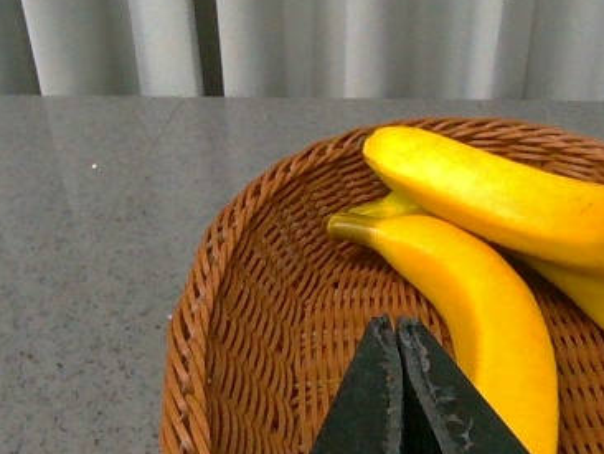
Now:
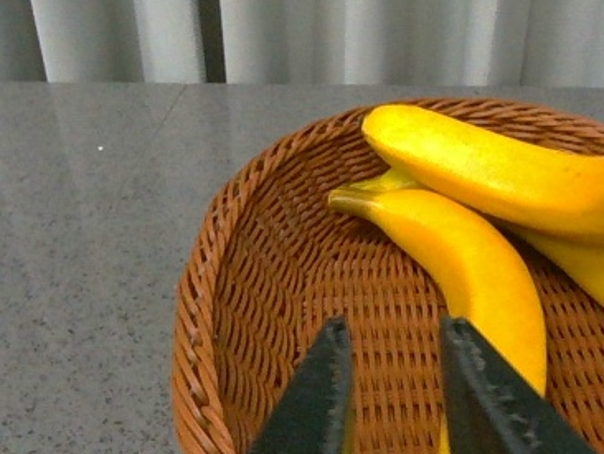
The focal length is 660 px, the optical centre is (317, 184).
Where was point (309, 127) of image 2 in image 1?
[308, 149]
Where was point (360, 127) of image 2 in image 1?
[361, 150]
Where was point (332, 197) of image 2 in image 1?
[332, 223]
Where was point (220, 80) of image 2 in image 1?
[218, 93]
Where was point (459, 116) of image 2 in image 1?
[463, 137]
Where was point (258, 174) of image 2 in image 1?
[255, 199]
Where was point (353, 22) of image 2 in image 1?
[354, 33]
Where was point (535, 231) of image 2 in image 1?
[544, 261]
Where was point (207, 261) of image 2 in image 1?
[200, 297]
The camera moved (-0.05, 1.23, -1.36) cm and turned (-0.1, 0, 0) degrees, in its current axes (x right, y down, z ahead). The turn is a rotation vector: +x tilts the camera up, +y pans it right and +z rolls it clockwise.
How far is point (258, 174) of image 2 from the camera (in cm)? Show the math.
Same point in image 1: (255, 199)
Lens distortion: small
Without the rotation = (255, 199) rotated by (0.1, 0, 0) degrees = (255, 198)
Parallax in y = 198 − 174 = 24 px
Pixels from centre = 198 − 184 = 14 px
Depth = (focal length × move down − pixels from centre × move ahead) / parallax = (660 × 1.23 − 14 × (-1.36)) / 24 = (811.8 − (-19.04)) / 24 = 830.84 / 24 = 34.6 cm
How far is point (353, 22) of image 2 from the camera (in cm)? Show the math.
Same point in image 1: (354, 33)
Lens distortion: small
Without the rotation = (354, 33) rotated by (0.1, 0, 0) degrees = (354, 32)
Parallax in y = 32 − 22 = 10 px
Pixels from centre = 32 − 184 = -152 px
Depth = (focal length × move down − pixels from centre × move ahead) / parallax = (660 × 1.23 − (-152) × (-1.36)) / 10 = (811.8 − 206.72) / 10 = 605.08 / 10 = 60.5 cm
